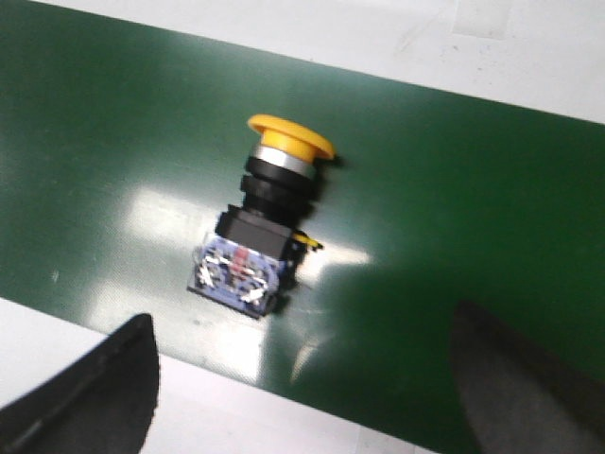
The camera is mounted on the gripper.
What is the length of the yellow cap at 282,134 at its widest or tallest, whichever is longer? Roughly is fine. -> Best guess, 37 mm.
